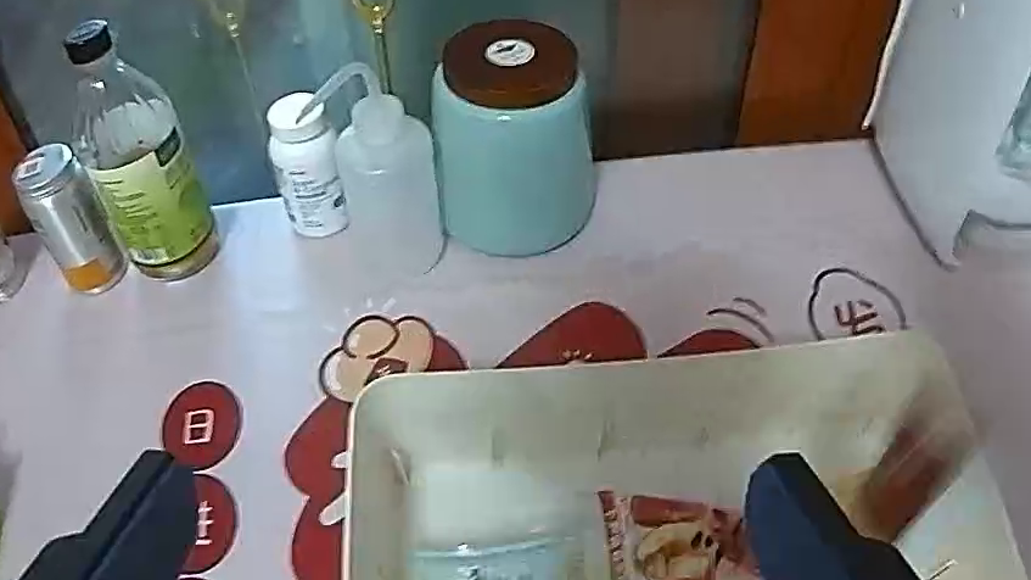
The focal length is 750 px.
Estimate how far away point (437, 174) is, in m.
0.497
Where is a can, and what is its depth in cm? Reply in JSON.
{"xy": [68, 219], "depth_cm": 47.3}
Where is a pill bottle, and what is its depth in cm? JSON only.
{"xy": [306, 163], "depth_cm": 49.2}
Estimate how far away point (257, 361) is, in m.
0.475
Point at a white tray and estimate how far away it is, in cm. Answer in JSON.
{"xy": [371, 530], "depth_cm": 33.8}
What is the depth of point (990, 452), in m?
0.384
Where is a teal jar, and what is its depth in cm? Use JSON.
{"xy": [513, 140], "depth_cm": 44.7}
